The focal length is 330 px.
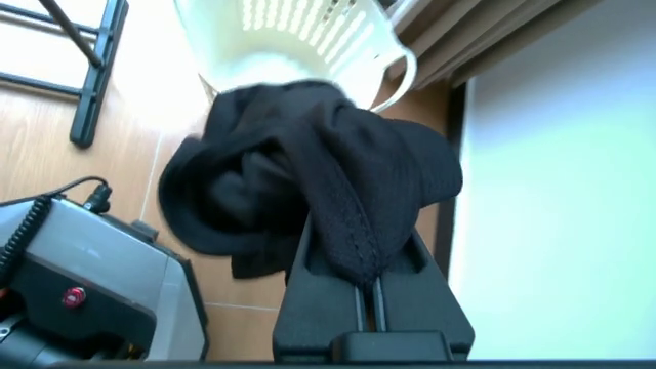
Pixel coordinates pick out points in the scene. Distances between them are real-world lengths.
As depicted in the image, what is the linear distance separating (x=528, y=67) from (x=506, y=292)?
714mm

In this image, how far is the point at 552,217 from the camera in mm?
853

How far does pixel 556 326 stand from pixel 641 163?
406 millimetres

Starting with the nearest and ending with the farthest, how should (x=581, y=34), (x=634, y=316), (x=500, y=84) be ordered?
(x=634, y=316)
(x=581, y=34)
(x=500, y=84)

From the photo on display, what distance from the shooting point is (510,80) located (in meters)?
1.138

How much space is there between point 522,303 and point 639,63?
631 mm

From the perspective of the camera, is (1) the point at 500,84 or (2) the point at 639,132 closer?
(2) the point at 639,132

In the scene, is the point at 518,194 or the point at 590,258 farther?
the point at 518,194

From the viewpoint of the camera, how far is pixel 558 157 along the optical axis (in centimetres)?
88.0

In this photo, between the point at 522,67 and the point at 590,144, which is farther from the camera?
the point at 522,67

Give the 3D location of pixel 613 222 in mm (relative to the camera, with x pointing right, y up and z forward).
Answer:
(615, -82, 702)

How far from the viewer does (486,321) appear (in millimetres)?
989

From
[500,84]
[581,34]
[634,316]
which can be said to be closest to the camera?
[634,316]

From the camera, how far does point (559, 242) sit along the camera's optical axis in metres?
0.821

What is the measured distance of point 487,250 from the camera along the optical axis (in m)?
1.058

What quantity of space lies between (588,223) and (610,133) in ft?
0.695

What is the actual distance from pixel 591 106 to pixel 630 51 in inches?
5.14

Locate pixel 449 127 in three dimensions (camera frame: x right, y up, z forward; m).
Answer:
(0.503, 0.231, 1.342)

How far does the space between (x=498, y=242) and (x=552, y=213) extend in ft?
0.657

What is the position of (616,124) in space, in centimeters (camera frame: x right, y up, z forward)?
(65.8, 13.6, 74.3)

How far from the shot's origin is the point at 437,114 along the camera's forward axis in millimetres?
1343

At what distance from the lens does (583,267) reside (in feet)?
2.442

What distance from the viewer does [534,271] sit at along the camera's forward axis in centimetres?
87.3
